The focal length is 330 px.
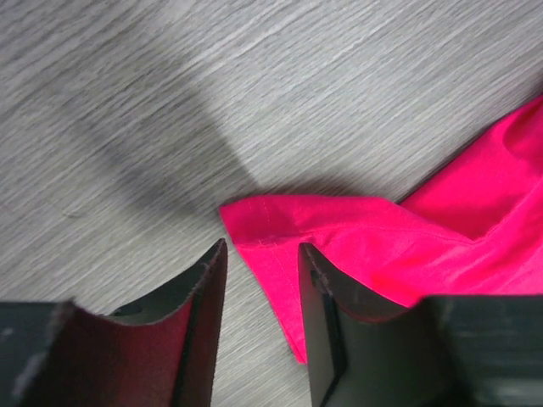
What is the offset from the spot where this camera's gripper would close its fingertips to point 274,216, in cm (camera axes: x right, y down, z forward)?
(0.4, -1.3, 1.0)

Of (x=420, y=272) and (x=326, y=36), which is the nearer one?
(x=326, y=36)

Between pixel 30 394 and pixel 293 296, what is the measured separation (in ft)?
0.574

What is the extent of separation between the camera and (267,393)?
0.241 metres

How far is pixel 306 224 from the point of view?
0.160 metres

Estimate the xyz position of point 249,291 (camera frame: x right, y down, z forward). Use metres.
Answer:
(-0.013, 0.049, 0.189)

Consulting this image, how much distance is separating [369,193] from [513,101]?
0.099 metres

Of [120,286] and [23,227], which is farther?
[120,286]

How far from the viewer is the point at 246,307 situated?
0.636 ft

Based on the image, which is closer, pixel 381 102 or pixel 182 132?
pixel 182 132

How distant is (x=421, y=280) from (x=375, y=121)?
12.1 centimetres

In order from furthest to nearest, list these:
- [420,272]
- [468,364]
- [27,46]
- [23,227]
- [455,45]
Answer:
1. [420,272]
2. [455,45]
3. [23,227]
4. [27,46]
5. [468,364]

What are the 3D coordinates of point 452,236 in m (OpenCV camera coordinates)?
(0.095, 0.017, 0.174)

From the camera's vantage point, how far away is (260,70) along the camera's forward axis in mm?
135

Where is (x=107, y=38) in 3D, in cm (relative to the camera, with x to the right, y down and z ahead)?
(-5.7, -5.8, 11.4)

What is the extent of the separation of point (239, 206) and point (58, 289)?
9.1cm

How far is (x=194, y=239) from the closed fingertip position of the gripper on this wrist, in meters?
0.037

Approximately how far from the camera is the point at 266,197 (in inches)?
6.28

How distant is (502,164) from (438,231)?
0.187ft

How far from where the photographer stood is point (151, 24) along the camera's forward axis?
116 mm

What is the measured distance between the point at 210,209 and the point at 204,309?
7.0 cm

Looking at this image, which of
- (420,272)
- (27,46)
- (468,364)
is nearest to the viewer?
(468,364)

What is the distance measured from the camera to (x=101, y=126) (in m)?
0.126

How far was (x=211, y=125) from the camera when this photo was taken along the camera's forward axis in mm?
139

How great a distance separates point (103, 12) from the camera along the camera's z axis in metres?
0.110

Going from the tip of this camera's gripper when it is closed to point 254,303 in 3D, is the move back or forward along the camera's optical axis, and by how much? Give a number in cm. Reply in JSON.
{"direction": "forward", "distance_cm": 4.5}

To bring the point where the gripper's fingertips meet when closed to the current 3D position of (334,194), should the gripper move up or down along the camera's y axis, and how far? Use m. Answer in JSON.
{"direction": "up", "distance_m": 0.024}
